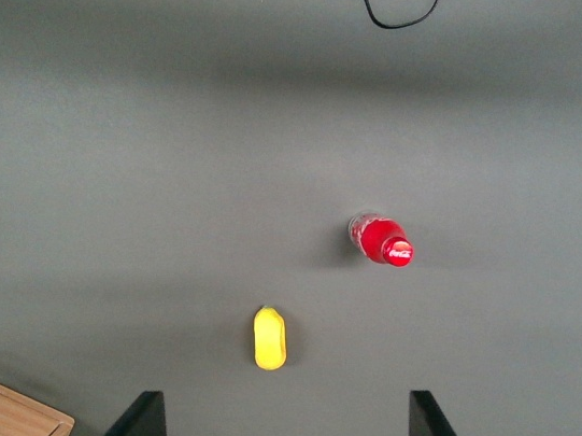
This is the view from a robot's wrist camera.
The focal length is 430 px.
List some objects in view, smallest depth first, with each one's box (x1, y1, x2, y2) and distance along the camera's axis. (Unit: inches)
red soda bottle: [349, 212, 414, 267], 18.5 in
yellow object: [254, 307, 286, 370], 22.5 in

